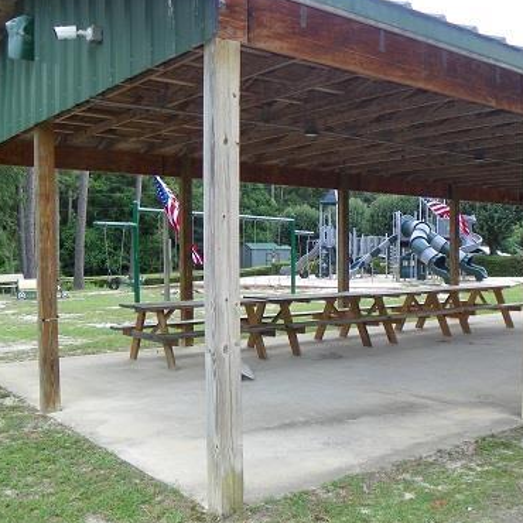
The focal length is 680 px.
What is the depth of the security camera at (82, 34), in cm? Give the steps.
Edges: (54, 32), (102, 34)
Actual span ≈ 31.9 cm
Span in the image = √((102 − 54)² + (34 − 32)²) = 48 px
Distance from the camera = focal length × actual span / span in the image = 680 × 31.9 / 48 = 451.9 cm
